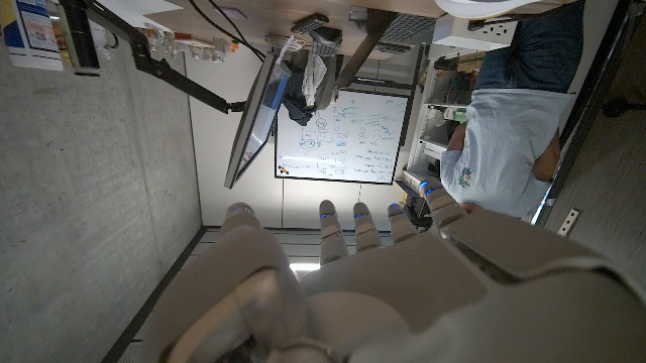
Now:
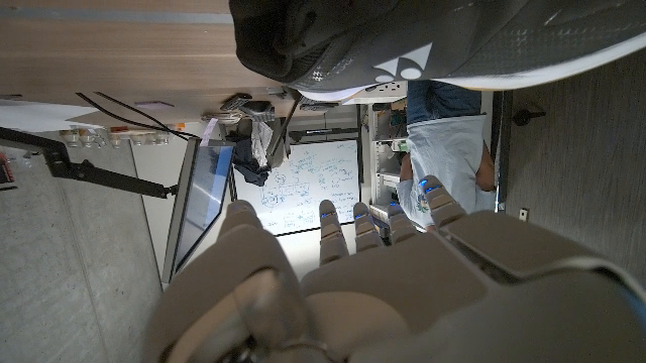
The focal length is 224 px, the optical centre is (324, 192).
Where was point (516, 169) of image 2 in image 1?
[583, 166]
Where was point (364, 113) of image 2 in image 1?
[423, 70]
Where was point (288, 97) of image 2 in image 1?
[363, 28]
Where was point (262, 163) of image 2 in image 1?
[310, 102]
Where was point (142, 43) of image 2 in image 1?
out of view
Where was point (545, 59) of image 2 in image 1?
out of view
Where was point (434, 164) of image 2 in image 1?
[492, 139]
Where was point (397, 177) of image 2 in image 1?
[441, 147]
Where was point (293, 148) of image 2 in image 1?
[340, 94]
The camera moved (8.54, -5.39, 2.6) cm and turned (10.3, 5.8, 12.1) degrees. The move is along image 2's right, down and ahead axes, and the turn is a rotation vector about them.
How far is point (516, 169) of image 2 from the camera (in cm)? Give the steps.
Match in image 1: (583, 166)
Lens distortion: small
With the camera's turn undone = (583, 166) rotated by (-10.3, -5.8, -12.1) degrees = (525, 162)
Parallax in x = 525 − 516 = 9 px, too small to triangulate
Depth ≈ 142.5 cm
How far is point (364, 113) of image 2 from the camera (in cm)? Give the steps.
Match in image 1: (423, 70)
Lens distortion: small, but non-square pixels can throw off triangulation
Depth ≈ 220.4 cm
